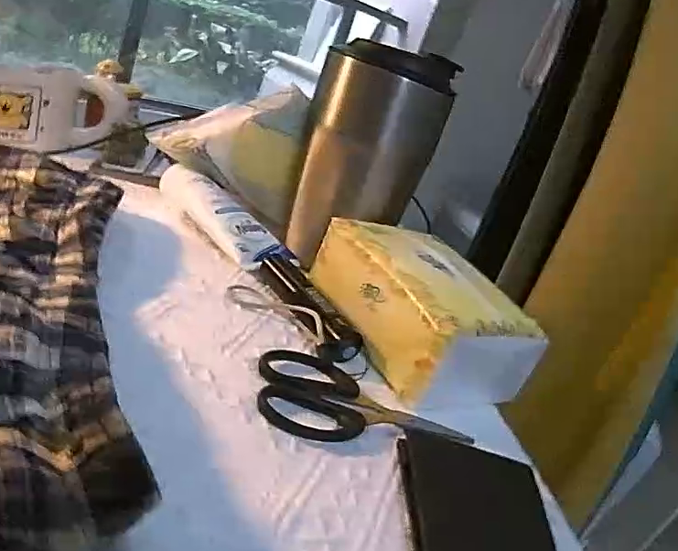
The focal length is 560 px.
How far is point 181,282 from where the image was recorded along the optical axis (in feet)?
1.033

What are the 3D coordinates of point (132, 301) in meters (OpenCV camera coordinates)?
(-0.107, 0.012, 0.280)

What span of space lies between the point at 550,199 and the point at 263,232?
41.8 centimetres

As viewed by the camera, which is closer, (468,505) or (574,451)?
(468,505)

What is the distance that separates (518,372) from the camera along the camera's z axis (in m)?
0.314

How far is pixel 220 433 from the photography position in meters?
0.214

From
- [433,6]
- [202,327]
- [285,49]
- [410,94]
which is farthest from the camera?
[285,49]

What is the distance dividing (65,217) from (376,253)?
0.179 metres

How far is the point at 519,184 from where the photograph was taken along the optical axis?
0.832 metres

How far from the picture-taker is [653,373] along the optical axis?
2.111 feet

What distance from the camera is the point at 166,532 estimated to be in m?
0.162

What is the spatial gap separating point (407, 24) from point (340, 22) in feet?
0.881

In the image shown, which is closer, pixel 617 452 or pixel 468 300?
pixel 468 300

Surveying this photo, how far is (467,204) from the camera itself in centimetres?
219.8

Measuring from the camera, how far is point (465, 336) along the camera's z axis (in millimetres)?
272

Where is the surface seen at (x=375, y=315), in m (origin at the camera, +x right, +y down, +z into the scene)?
(0.020, 0.021, 0.306)

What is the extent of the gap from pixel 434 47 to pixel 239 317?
2.091 meters

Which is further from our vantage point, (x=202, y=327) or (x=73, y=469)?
(x=202, y=327)

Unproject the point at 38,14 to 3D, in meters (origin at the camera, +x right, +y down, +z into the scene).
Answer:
(-1.077, -1.139, 1.873)

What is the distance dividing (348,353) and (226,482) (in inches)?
4.65

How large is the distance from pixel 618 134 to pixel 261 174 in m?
0.445

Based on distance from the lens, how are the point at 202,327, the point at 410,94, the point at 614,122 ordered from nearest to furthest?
1. the point at 202,327
2. the point at 410,94
3. the point at 614,122

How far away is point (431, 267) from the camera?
31.4 cm
